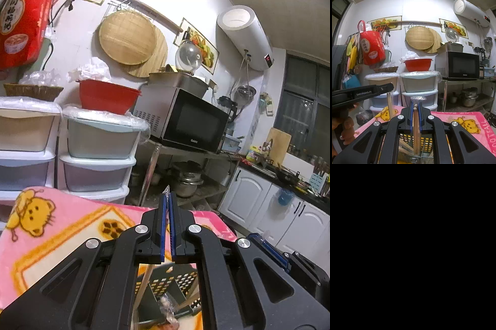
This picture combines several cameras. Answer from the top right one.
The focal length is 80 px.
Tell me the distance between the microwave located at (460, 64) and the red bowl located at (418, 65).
41.1 cm
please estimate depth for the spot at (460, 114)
46.3 cm
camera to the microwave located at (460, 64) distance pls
63.5 cm
